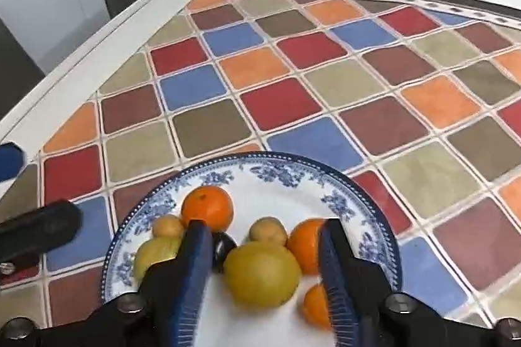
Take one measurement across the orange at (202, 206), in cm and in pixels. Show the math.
Physical span ≈ 3.8 cm
Edges: (183, 203), (233, 212)
Span in pixels = √((233 - 183)² + (212 - 203)²) = 51 px
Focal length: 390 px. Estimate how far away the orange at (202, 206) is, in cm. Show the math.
Depth = focal length · physical span / span in pixels = 390 · 3.8 / 51 = 29.1 cm
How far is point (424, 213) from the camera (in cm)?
28.6
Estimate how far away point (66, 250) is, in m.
0.293
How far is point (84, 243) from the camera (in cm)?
29.8
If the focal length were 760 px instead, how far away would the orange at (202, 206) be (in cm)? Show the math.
Depth = focal length · physical span / span in pixels = 760 · 3.8 / 51 = 56.6 cm
